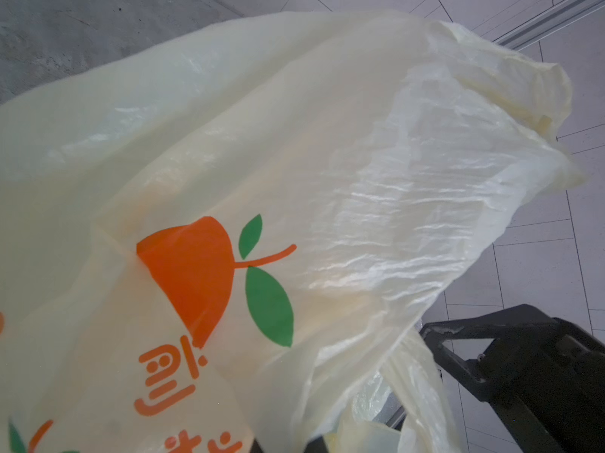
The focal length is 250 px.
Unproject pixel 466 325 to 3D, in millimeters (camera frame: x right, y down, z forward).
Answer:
(97, 55, 155)

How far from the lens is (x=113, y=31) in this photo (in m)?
0.277

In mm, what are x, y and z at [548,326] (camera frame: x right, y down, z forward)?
(153, 59, 166)

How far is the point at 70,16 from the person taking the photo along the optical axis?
250mm

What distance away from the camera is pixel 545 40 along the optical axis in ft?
2.005

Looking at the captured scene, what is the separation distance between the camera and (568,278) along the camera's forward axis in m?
0.602

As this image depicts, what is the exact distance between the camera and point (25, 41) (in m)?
0.222

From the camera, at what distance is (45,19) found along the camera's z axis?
236 millimetres

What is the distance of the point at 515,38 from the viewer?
619 millimetres

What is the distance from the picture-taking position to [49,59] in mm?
231

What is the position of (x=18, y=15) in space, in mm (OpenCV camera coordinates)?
(-260, -182, 222)

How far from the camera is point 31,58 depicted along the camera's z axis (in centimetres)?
22.3

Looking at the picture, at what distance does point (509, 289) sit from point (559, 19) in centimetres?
55.8
